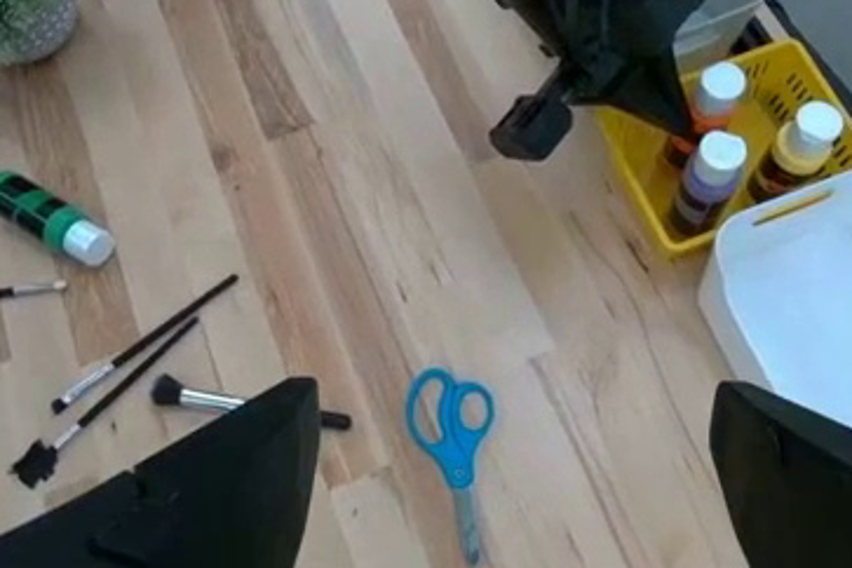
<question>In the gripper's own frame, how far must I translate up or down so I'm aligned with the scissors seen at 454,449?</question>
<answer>The TCP, moving up or down in gripper coordinates to center on the scissors seen at 454,449, needs to go 21.8 cm down.</answer>
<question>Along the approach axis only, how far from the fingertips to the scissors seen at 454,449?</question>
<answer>The axial distance from the jaws to the scissors seen at 454,449 is 32.4 cm.</answer>
